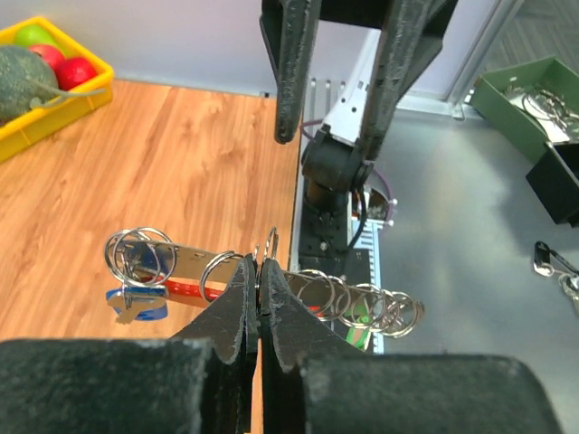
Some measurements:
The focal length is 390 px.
(1) The point at (299,239) is how far from the camera (millimeters)? No need to be exact.
Solution: About 582 millimetres.
(2) Please identify which of the point at (0,288) and the point at (1,106) is nearest the camera.
Solution: The point at (0,288).
(3) I want to know how far the point at (574,393) is from the point at (299,239). [millimeters] No need to be exact.
Solution: About 396 millimetres.
